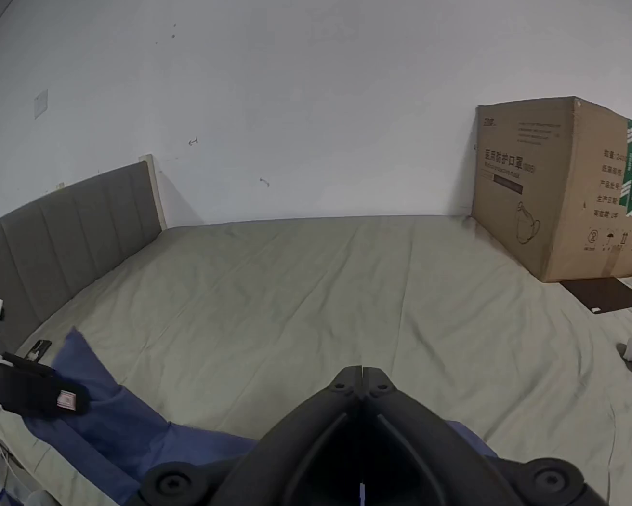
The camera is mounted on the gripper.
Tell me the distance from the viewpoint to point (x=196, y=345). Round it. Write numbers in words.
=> fifty centimetres
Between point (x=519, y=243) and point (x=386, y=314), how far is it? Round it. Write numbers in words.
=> fifty-three centimetres
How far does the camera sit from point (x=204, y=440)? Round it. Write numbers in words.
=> thirty-one centimetres
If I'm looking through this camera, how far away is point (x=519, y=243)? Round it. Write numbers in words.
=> sixty-nine centimetres
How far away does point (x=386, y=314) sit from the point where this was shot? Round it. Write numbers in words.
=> fifty-four centimetres
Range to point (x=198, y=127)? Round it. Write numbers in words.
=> one hundred eleven centimetres
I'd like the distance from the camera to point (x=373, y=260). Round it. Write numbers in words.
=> seventy-six centimetres
